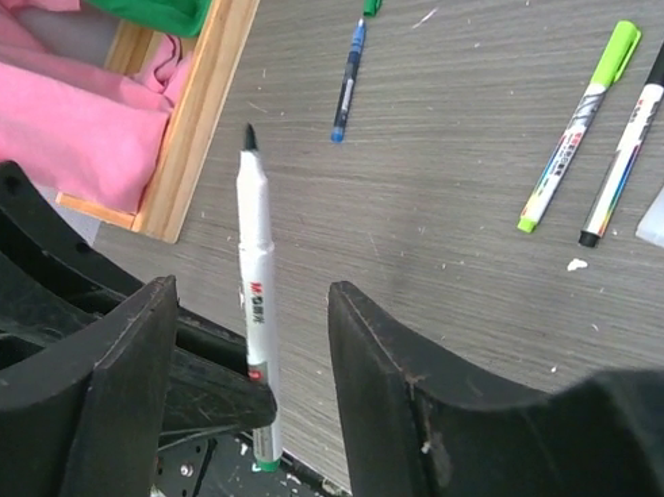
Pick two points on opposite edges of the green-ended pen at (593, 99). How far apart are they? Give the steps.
Physical size ≈ 13.9 cm
Endpoints: (527, 231), (632, 23)
Apparent size = √((632 - 527)² + (231 - 23)²) = 233 px
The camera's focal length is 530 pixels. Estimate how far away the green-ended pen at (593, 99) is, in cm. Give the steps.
Depth = focal length × physical size / apparent size = 530 × 13.9 / 233 = 31.6 cm
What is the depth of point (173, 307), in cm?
14.1
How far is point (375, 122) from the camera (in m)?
0.446
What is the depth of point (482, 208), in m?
0.362
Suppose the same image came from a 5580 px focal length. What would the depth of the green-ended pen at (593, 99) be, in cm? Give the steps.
Depth = focal length × physical size / apparent size = 5580 × 13.9 / 233 = 332.9 cm
